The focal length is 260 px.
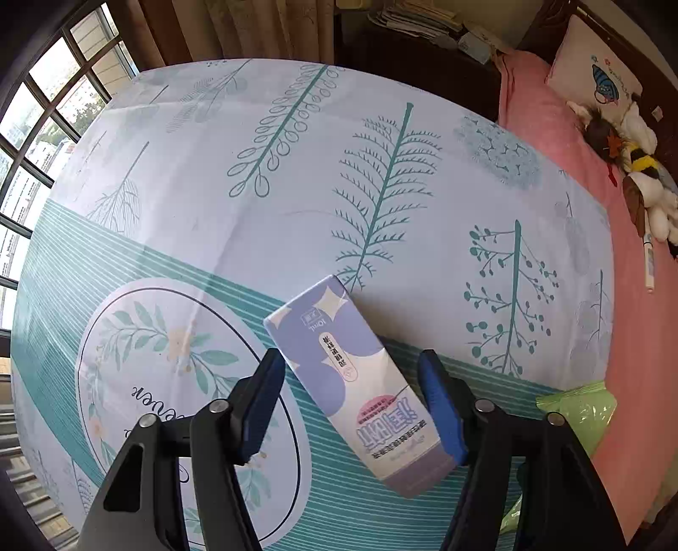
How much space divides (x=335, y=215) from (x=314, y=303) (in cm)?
6.9

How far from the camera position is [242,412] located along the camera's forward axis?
0.071 meters

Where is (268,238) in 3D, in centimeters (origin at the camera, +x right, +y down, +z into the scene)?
(-4.9, -3.0, 15.4)

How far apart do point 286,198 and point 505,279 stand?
157 mm

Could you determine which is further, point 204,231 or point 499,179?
point 499,179

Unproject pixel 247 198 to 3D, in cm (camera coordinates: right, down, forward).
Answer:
(-6.8, -5.9, 16.0)

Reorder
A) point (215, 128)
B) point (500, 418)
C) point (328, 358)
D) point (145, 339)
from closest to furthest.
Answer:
point (500, 418)
point (328, 358)
point (145, 339)
point (215, 128)

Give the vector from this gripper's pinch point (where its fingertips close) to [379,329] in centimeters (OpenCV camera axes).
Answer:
(1.7, -1.1, 1.5)

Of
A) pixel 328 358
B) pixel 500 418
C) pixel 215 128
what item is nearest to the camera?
pixel 500 418

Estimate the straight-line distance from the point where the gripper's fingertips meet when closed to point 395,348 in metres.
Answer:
0.029

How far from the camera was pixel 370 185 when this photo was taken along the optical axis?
0.547 ft

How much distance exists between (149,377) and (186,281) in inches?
2.80

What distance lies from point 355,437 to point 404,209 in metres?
0.136

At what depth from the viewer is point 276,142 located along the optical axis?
0.172m

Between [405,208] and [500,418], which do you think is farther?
[405,208]

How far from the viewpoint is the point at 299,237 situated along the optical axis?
0.155m

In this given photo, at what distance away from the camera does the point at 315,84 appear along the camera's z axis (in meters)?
0.191

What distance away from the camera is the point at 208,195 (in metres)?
0.159

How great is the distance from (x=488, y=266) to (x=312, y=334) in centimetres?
12.5

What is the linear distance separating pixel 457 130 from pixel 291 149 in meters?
0.144

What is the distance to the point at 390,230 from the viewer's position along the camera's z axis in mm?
160

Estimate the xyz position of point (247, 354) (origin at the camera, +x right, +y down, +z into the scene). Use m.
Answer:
(-0.057, 0.038, 0.137)

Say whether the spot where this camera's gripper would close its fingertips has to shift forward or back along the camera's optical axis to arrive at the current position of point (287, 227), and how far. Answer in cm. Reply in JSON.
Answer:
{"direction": "forward", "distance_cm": 2.6}

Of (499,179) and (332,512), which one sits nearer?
(332,512)

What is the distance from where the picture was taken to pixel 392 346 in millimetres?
144

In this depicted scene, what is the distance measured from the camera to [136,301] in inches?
5.44

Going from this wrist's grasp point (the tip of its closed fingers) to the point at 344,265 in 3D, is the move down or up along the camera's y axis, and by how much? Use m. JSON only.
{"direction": "up", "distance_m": 0.047}
